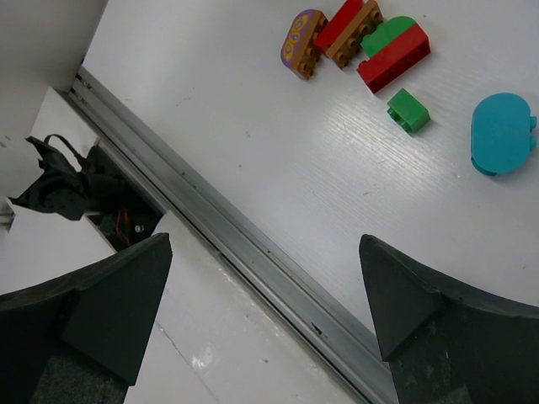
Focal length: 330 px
Moving sideways, through which edge could the brown brick at pixel (361, 35) leave the frame after the shorter trip: right or left?
A: left B: right
Answer: B
If the arm swaps the places of the metal rail at pixel (253, 244) and the brown brick at pixel (361, 35), which way does the metal rail at pixel (253, 244) travel in the image, right or left?
A: right B: left
Answer: A
If the gripper must move away from the red brick at pixel (345, 23), should it shift left or right in this view?
A: right B: left
Answer: B
If a banner gradually covered the image from the bottom up, which of the small green brick at pixel (408, 112) or the red brick at pixel (345, 23) would be hidden first?
A: the small green brick B: the red brick
Answer: A
To switch this shot from landscape to portrait, suppose you rotate it a quarter turn to the left, counterclockwise. Would the metal rail at pixel (253, 244) then sit above or below the red brick at pixel (345, 23)?
A: above B: below
Answer: B
To bring the small green brick at pixel (408, 112) and the gripper together by moving only the gripper, which way should it go in the camera view: right or left?
A: right B: left
Answer: A
